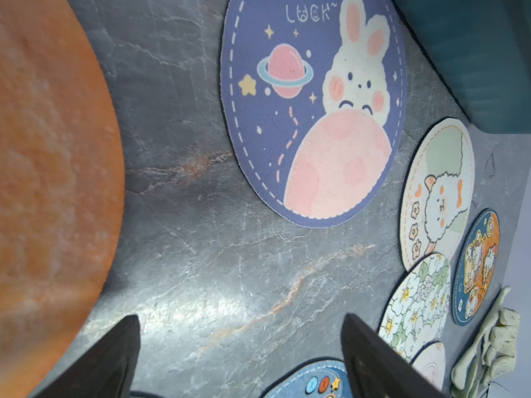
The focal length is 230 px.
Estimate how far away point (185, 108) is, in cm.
11.3
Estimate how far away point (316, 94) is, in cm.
15.0
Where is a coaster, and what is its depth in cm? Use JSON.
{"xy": [476, 266], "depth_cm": 35.2}
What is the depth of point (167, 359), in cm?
12.7
